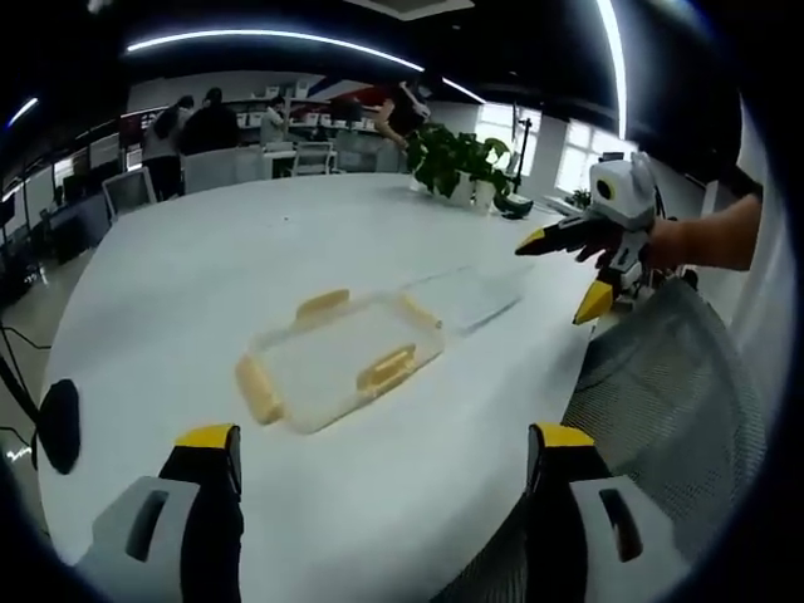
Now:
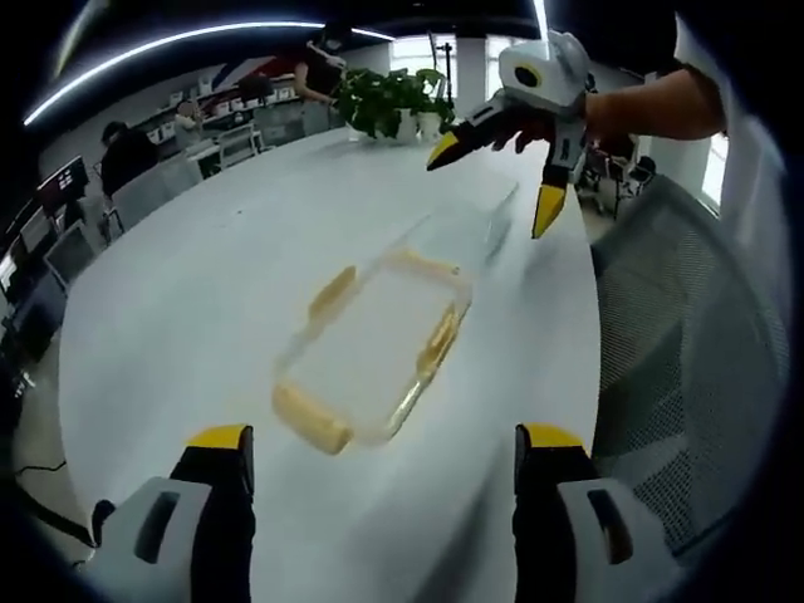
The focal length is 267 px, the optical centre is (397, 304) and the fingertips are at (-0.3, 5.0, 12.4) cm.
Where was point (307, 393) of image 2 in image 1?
[264, 370]
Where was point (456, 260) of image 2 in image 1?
[441, 316]
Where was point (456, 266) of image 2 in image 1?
[439, 321]
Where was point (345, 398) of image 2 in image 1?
[293, 387]
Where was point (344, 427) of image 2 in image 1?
[277, 405]
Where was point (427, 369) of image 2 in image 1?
[367, 390]
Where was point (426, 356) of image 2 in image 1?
[368, 377]
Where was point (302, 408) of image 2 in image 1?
[254, 378]
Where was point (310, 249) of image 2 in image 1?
[329, 268]
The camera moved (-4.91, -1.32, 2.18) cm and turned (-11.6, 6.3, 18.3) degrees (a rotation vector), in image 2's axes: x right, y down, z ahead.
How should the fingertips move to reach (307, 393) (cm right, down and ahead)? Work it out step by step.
Match in image 1: (264, 370)
Lens distortion: too large to triangulate
Depth ≈ 18.0 cm
Right of the camera ≈ -6.6 cm
Down from the camera ≈ 6.5 cm
Offset = (right, down, depth) − fingertips = (-6.6, 6.5, 18.0) − (-0.3, 5.0, 12.4) = (-6.3, 1.5, 5.6) cm
Would the fingertips close on that exact spot? no
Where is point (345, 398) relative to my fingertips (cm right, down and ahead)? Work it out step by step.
Match in image 1: (293, 387)
Lens distortion: too large to triangulate
Depth ≈ 17.7 cm
Right of the camera ≈ -3.6 cm
Down from the camera ≈ 6.6 cm
Offset = (right, down, depth) − fingertips = (-3.6, 6.6, 17.7) − (-0.3, 5.0, 12.4) = (-3.3, 1.6, 5.3) cm
Would the fingertips close on that exact spot? no
